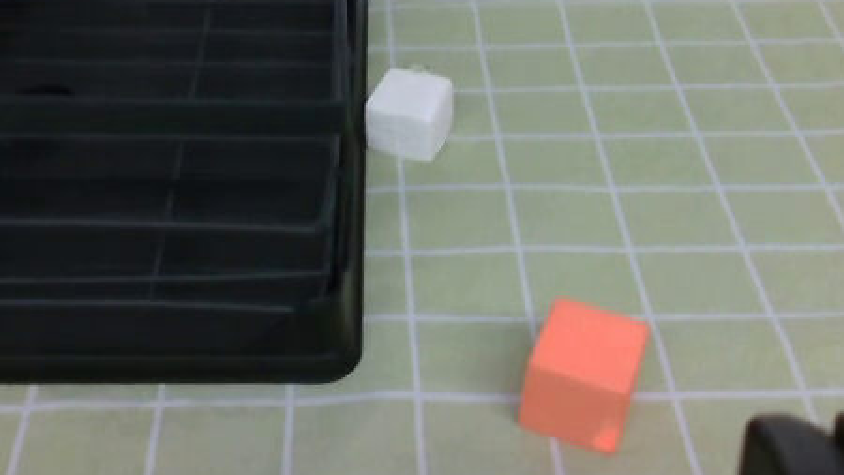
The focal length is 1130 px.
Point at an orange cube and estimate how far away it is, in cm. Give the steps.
Location: (586, 374)
Edge pixels: (562, 442), (601, 309)
Span in the image = √((601 - 562)² + (442 - 309)²) = 139 px
Actual span ≈ 5.3 cm
Distance = focal length · actual span / span in the image = 1130 · 5.3 / 139 = 43.1 cm
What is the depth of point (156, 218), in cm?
50.2
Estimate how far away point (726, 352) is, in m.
0.482
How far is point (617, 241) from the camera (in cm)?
52.9
